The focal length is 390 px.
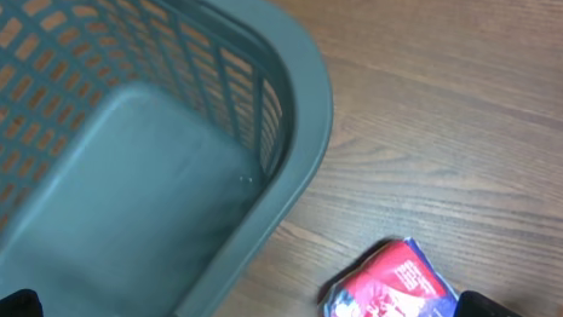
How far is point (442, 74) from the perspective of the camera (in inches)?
19.49

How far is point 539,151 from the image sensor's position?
47.2 cm

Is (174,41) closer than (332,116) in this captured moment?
No

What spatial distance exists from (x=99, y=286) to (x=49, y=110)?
0.207 metres

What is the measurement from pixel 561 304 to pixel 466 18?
0.339 metres

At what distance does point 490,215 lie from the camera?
1.507 ft

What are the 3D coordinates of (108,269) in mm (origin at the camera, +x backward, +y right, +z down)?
(-438, -203, 130)

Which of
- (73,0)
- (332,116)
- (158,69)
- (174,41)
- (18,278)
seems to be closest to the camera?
(332,116)

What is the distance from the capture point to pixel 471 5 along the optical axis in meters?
0.512

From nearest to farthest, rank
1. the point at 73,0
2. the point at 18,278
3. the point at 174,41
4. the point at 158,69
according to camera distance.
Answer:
the point at 174,41
the point at 73,0
the point at 158,69
the point at 18,278

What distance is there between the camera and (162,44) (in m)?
0.316

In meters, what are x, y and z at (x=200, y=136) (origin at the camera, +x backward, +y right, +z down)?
(-0.464, -0.097, -0.026)

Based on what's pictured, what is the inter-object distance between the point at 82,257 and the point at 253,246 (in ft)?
1.137

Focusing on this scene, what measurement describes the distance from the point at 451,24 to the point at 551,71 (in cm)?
12.5

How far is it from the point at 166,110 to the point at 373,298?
31.2 cm

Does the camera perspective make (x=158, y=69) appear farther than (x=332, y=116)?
Yes

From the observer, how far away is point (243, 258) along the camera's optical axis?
183mm

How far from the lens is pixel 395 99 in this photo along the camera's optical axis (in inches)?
19.32

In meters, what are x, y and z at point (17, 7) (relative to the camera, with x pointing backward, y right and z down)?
(-0.307, -0.218, -0.125)

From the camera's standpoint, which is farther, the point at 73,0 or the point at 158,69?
the point at 158,69

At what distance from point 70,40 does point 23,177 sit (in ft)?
0.554

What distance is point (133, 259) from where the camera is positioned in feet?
1.444

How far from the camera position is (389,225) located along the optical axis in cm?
46.1
